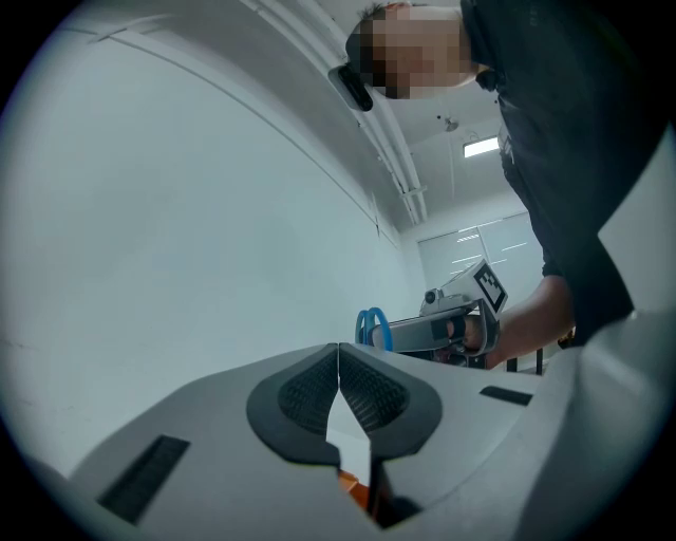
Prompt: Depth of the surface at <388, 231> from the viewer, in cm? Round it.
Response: The surface at <388, 231> sits about 220 centimetres away.

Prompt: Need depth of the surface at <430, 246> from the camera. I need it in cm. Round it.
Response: Roughly 264 centimetres.

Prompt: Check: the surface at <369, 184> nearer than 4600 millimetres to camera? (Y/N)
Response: Y

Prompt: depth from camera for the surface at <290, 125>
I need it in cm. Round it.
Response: About 82 centimetres from the camera.

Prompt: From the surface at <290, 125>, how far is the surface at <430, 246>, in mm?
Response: Straight line: 2748 millimetres.

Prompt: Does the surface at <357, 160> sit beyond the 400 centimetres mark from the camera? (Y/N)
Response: N

